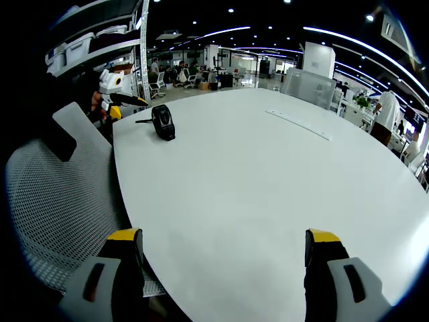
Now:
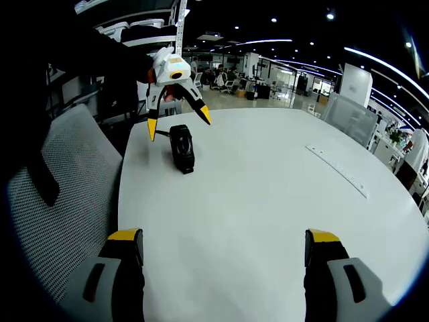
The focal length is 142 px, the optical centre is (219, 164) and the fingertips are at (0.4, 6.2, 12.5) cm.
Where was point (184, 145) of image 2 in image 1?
[165, 117]
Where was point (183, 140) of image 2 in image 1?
[164, 113]
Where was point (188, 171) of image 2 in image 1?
[171, 138]
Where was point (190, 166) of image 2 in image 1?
[172, 134]
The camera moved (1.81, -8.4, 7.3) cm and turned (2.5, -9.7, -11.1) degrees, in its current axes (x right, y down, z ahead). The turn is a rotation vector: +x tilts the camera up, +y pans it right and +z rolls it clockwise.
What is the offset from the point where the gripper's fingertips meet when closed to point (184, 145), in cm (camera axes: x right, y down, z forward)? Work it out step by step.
Match in image 1: (165, 117)
Lens distortion: too large to triangulate
Depth ≈ 29.7 cm
Right of the camera ≈ -7.6 cm
Down from the camera ≈ -4.1 cm
From the fingertips = (right, down, depth) - fingertips = (-7.6, -4.1, 29.7) - (0.4, 6.2, 12.5) = (-8.0, -10.3, 17.2) cm
Would closing now pinch that exact spot? no
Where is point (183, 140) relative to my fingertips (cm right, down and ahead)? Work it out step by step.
Match in image 1: (164, 113)
Lens distortion: too large to triangulate
Depth ≈ 29.6 cm
Right of the camera ≈ -7.8 cm
Down from the camera ≈ -5.2 cm
From the fingertips = (right, down, depth) - fingertips = (-7.8, -5.2, 29.6) - (0.4, 6.2, 12.5) = (-8.2, -11.4, 17.1) cm
Would closing now pinch that exact spot? no
